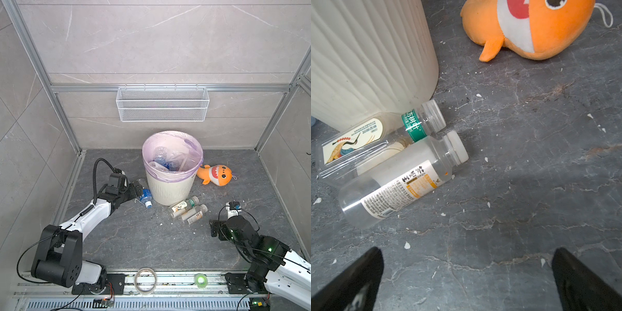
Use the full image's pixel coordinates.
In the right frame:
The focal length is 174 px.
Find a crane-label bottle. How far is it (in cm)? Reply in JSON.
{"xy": [356, 147], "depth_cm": 20.8}
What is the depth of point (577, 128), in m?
0.235
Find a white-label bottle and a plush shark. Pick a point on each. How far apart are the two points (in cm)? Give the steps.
White-label bottle: pixel (397, 183), depth ≈ 18.9 cm
Plush shark: pixel (532, 27), depth ≈ 22.2 cm
Gap across the image ≈ 24.0 cm
Depth gap = 22.2 − 18.9 = 3.3 cm
Distance = √(gap across the image² + depth gap²) = √(24.0² + 3.3²) = 24.2 cm
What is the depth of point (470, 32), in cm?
29.8
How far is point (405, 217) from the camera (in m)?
0.230
